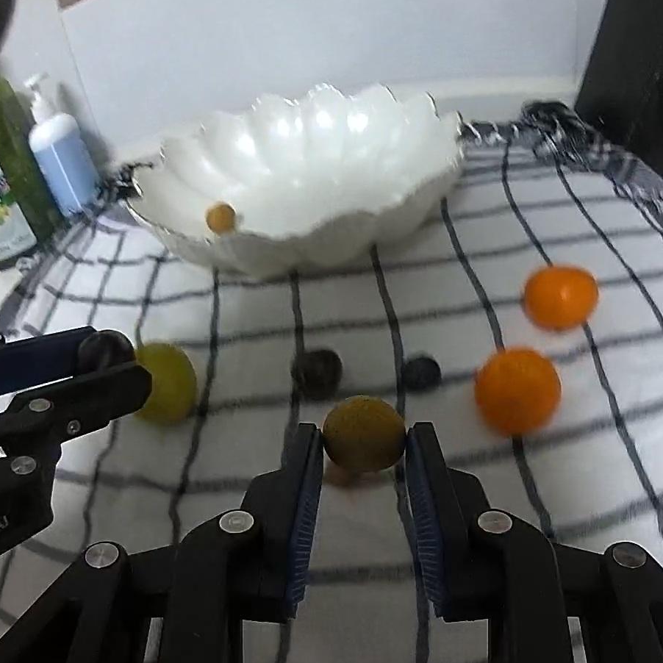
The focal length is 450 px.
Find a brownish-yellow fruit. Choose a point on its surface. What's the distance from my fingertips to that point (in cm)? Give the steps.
Where the fingertips would meet: pixel (368, 439), depth ≈ 12.9 cm
Brownish-yellow fruit: pixel (363, 432), depth ≈ 11.8 cm
Forward = object depth - fingertip depth = 11.8 - 12.9 = -1.1 cm
Right of the fingertips ≈ -0.1 cm
Down from the fingertips ≈ -0.5 cm
Straight-line distance = √(forward² + right² + down²) = √((-1.1)² + (-0.1)² + (-0.5)²) = 1.2 cm
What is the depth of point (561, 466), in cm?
20.3
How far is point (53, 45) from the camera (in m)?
0.352
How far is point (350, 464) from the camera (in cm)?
11.9
